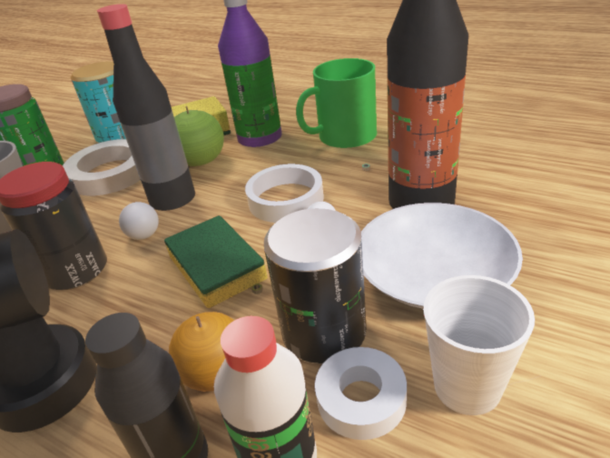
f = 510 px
How far is the bottle seen at column 146, row 115 to the spot at column 37, row 154, in millimeters? No need to be exact. Answer in JSON.
Answer:
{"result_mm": 242}
Please determine how far apart the jar seen at column 18, row 123 and the mug seen at column 342, row 103 are. Answer in millimeters. No need to be exact. Answer in JSON.
Answer:
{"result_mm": 427}
Relative to the camera, is the bottle seen at column 146, row 115 farther off than the jar seen at column 18, row 123? Answer in JSON.
Answer:
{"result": false}
Can you tell how far the mug seen at column 342, row 103 is from the camera, in millimeters? No need to be exact. Answer in JSON.
Answer:
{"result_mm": 670}
